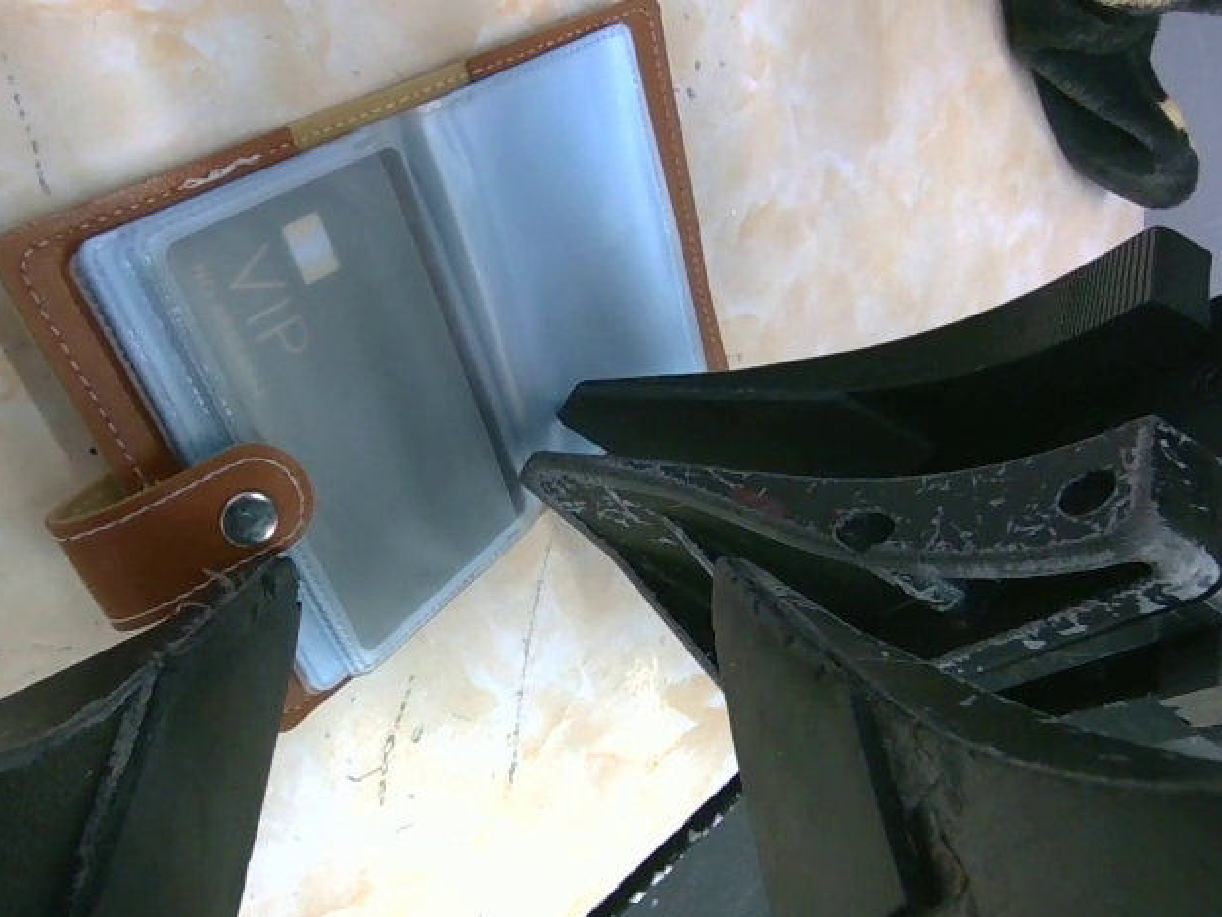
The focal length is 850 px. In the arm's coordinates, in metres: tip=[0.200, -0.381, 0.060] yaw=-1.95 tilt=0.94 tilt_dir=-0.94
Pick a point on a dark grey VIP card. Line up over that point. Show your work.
Dark grey VIP card: pixel (302, 279)
Going straight down, the gripper lands at: (397, 544)
Error right in the image ≈ -0.021 m
Error up in the image ≈ 0.053 m
Image right, in the arm's axes = (cos(yaw), sin(yaw)) = (cos(-1.95), sin(-1.95)) = (-0.370, -0.929)
Image up, in the arm's axes = (-sin(yaw), cos(yaw)) = (0.929, -0.370)
Move = error right × image right + error up × image up = -0.021 × (-0.370, -0.929) + 0.053 × (0.929, -0.370) = (0.057, 0.000) m
New position = tip + move = (0.200, -0.381) + (0.057, 0.000) = (0.257, -0.381) m
Length of the move = √(0.057² + 0.000²) = 0.057 m
Lined up before the move (within 0.02 m)? 0.057 ≥ 0.02, so no
